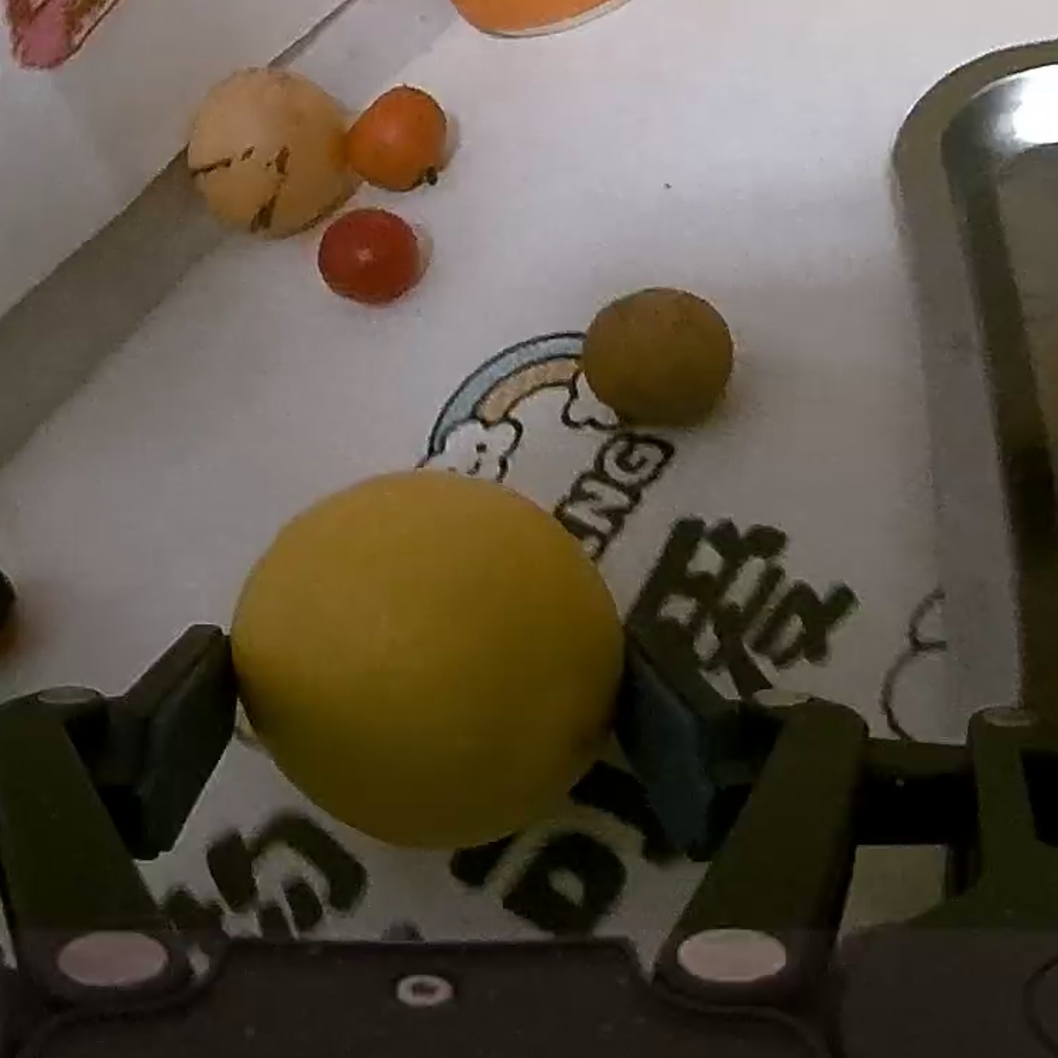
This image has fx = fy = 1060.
If the brown round fruit at (657, 356) and the red tomato at (367, 257) were packed in a box in reverse order from how the photo shows them, which side would the red tomato at (367, 257) be on, left or right? Answer: right
If a tool sweeps the round yellow fruit at (424, 629) leftward in the camera image, does the round yellow fruit at (424, 629) get closer to the brown round fruit at (657, 356)? Answer: no
